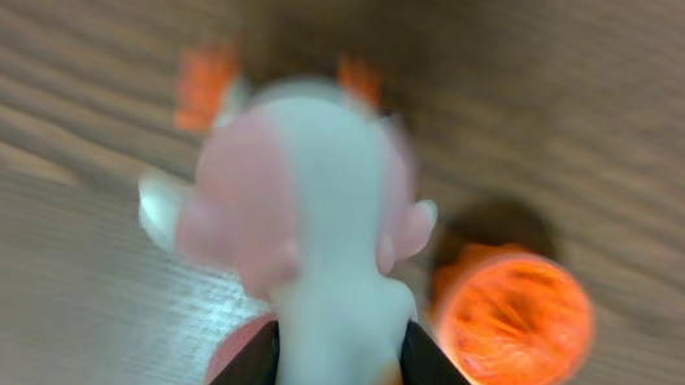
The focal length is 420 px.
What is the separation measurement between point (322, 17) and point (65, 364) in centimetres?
16.3

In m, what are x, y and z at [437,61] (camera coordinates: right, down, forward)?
(0.034, -0.047, 0.153)

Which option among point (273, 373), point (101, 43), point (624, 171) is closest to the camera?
point (273, 373)

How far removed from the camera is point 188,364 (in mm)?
163

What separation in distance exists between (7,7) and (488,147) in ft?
0.576

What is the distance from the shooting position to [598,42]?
0.157 metres

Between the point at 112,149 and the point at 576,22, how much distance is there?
0.574 feet

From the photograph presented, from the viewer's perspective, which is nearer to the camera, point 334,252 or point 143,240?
point 334,252

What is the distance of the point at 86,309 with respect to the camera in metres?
0.157

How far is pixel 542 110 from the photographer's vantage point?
0.159 meters

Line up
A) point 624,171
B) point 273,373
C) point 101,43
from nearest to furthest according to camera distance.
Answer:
point 273,373 < point 101,43 < point 624,171

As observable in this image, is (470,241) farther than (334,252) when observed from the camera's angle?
Yes

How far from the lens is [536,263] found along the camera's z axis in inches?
5.58

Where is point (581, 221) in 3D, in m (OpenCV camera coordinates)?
(0.094, 0.011, 0.166)

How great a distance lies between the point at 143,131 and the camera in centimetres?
14.9

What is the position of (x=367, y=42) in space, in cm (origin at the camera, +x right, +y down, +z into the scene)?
(0.9, -5.4, 15.0)

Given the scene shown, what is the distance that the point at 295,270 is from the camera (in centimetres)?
9.1

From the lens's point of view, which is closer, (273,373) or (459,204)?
(273,373)

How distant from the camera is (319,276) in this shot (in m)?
0.089

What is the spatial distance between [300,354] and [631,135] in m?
0.155

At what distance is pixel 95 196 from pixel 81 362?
0.217ft

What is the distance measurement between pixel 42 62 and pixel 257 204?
0.103 m

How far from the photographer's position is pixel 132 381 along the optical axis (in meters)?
0.162
